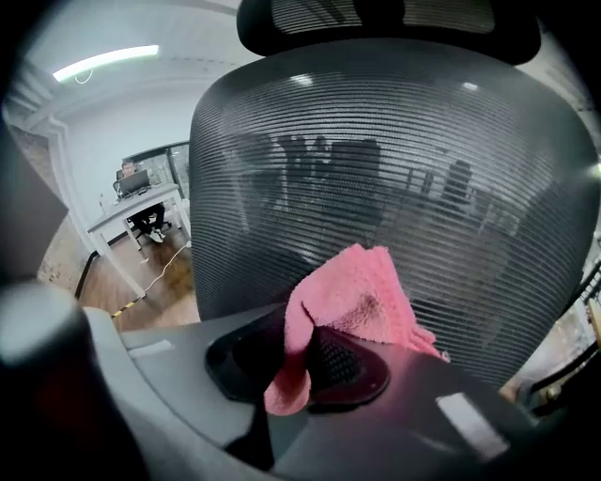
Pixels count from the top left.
Operator: What depth does the camera see the pink cloth @ (355, 293) at (millimetres)?
Robot: About 82 mm.
Operator: Report the point-to-point distance between the pink cloth @ (355, 293) and pixel (231, 146). Answer in millimetres.
Robot: About 169 mm.
Operator: is pixel (184, 273) more distant from the lens than pixel (189, 251)
Robot: Nope.
Operator: I need to know: is pixel (231, 146) over 50 mm from the camera?
Robot: Yep.
Operator: What distance is pixel (235, 319) from the camera at (millimetres)?
Robot: About 64 mm.
Operator: Which object has the greater depth, pixel (212, 157) or pixel (191, 204)?
Robot: Pixel (191, 204).
